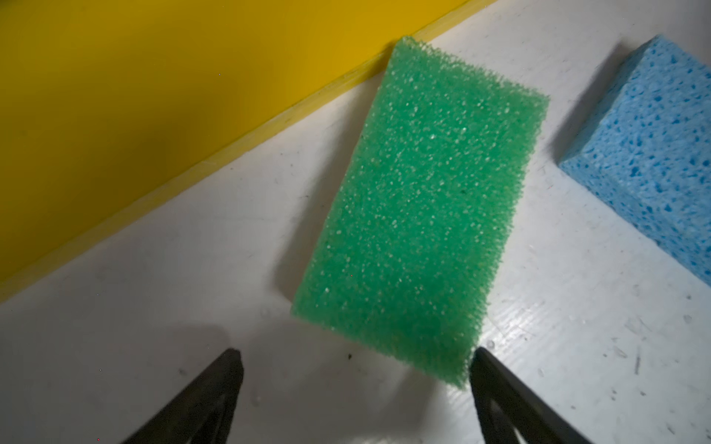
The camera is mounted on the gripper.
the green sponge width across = 68 mm
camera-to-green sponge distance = 96 mm
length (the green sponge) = 115 mm
